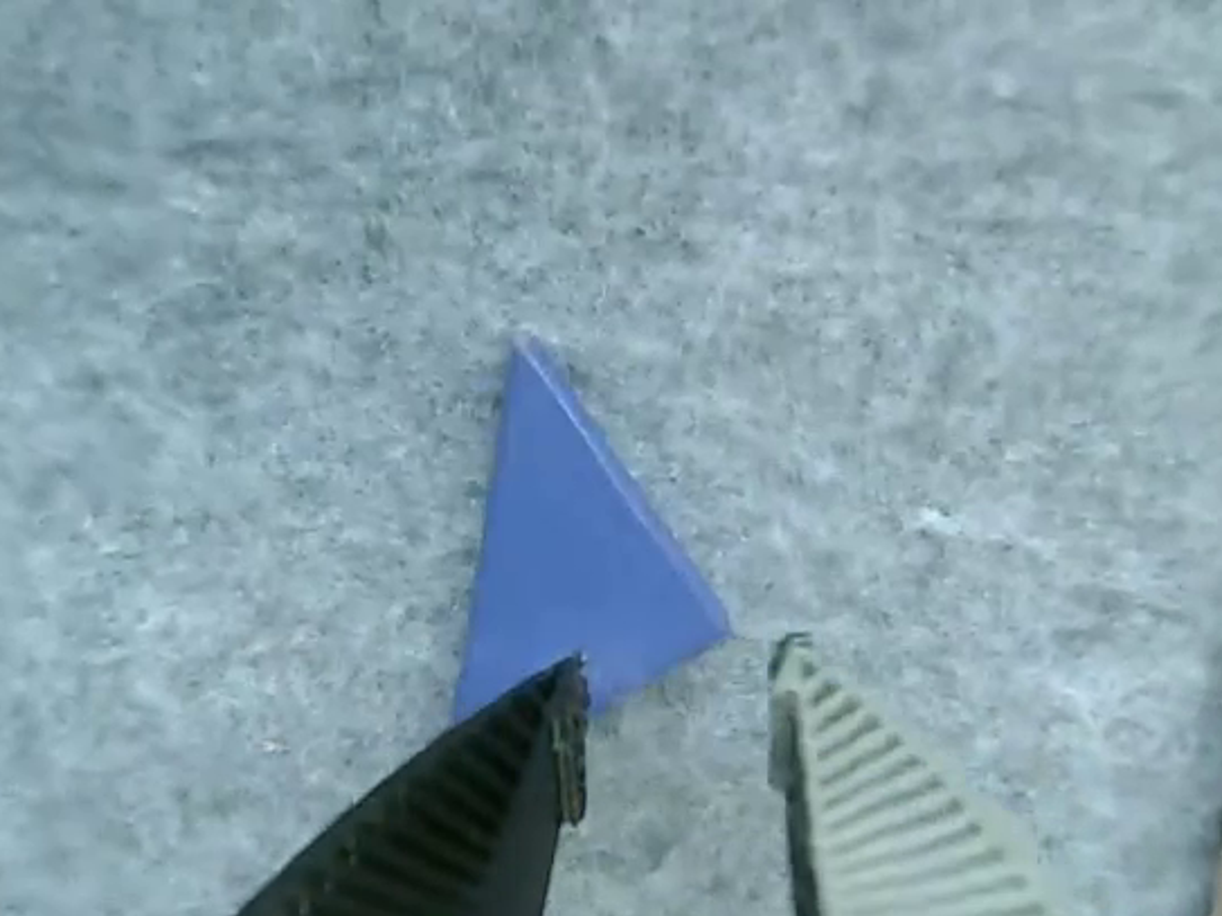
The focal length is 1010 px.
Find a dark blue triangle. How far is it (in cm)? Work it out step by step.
Location: (583, 572)
Edge pixels: (484, 529), (691, 563)
Size in pixels = √((691 - 484)² + (563 - 529)²) = 210 px
Physical size ≈ 2.7 cm
Distance from the camera = focal length × physical size / size in pixels = 1010 × 2.7 / 210 = 13.0 cm
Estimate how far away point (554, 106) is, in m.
0.118
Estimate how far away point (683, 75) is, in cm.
11.7
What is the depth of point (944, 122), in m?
0.118
